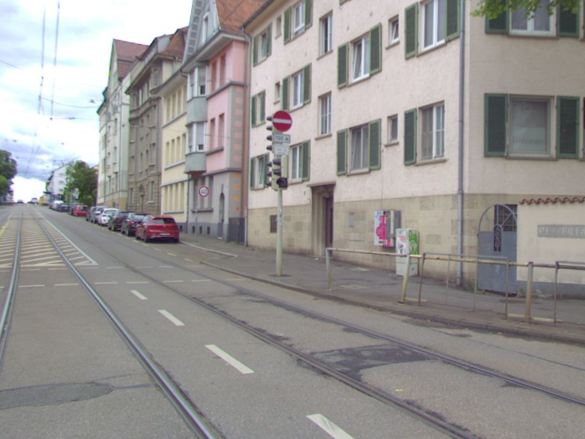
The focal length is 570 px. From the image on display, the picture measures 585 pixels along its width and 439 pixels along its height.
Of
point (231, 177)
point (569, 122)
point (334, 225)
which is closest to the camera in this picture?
point (569, 122)

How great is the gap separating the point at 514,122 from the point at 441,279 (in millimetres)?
4274

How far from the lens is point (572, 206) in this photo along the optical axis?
11010mm

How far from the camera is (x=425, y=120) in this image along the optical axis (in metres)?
15.4

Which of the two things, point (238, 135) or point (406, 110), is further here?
point (238, 135)

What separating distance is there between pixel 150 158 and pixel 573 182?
43563 millimetres

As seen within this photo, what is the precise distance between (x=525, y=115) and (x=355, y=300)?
6.52 metres

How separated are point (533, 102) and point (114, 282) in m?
11.5

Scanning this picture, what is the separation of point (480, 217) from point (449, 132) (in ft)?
7.56

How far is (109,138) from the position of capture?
249 ft

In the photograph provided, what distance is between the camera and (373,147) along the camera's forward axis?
692 inches

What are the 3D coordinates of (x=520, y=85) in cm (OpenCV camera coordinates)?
(561, -321, 1352)

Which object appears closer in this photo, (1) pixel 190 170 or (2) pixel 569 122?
(2) pixel 569 122

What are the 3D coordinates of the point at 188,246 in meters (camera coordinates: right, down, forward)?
(-5.42, 1.40, 31.40)

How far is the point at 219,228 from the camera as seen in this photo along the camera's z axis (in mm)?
32713

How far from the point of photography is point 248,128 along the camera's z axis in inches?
1248

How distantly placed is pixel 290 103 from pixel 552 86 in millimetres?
12332

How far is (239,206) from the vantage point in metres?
31.5

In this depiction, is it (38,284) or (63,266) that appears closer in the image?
(38,284)

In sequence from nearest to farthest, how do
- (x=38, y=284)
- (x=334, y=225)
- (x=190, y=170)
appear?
(x=38, y=284) → (x=334, y=225) → (x=190, y=170)

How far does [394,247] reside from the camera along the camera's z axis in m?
16.1

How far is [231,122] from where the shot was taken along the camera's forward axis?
103 feet

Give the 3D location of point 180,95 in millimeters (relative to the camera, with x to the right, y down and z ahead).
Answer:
(-7884, -8674, 42124)
